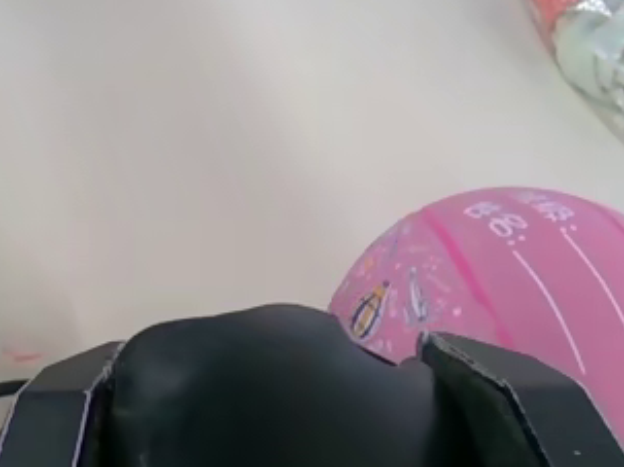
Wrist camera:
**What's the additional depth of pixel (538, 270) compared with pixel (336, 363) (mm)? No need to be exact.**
About 242mm.

